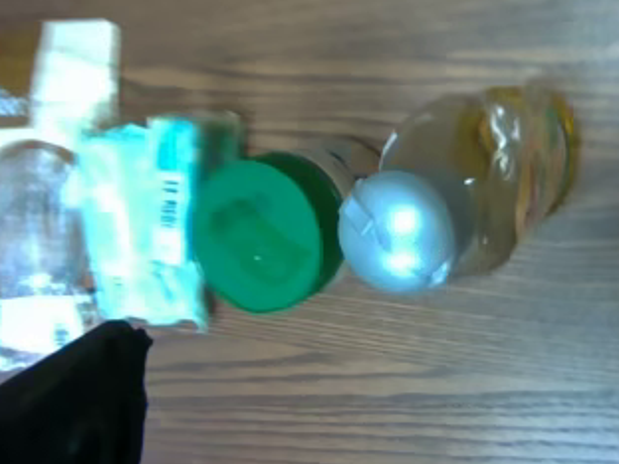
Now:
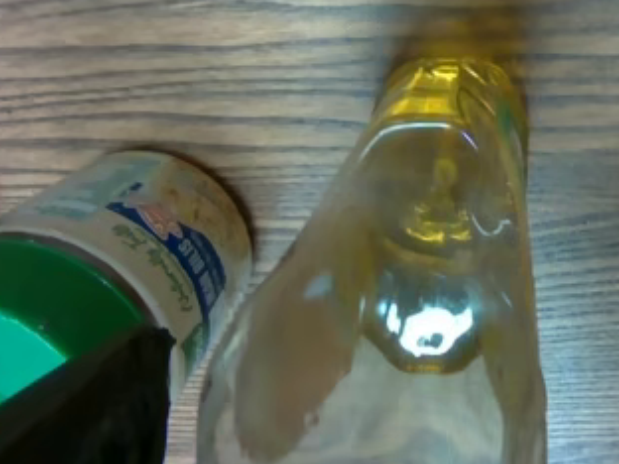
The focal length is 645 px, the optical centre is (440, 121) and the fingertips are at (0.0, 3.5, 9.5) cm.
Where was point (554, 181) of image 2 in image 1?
[595, 178]
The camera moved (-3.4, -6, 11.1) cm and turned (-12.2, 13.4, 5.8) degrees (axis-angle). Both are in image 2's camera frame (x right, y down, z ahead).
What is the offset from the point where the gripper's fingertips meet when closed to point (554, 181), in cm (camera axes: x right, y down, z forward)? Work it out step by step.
Same point in image 1: (595, 178)
Lens distortion: small
Corrected for the turn = (595, 178) rotated by (12.2, -13.4, -5.8) degrees = (439, 32)
Disparity in y = 32 - 181 = -149 px
Pixels from centre = 32 - 121 = -89 px
Depth = (focal length * move down - pixels from centre * move ahead) / disparity = (645 * (-6) - (-89) * 11.1) / (-149) = (-3870 - (-987.9)) / (-149) = -2882.1 / (-149) = 19.3 cm
Right of the camera = (x - centre x) * depth / focal length = (554 - 440) * 19.3 / 645 = 3.4 cm
Down from the camera = (y - centre y) * depth / focal length = (181 - 121) * 19.3 / 645 = 1.8 cm
From the fingertips = (right, down, depth) - fingertips = (3.4, 1.8, 19.3) - (0.0, 3.5, 9.5) = (3.4, -1.7, 9.8) cm
Between the fingers? no
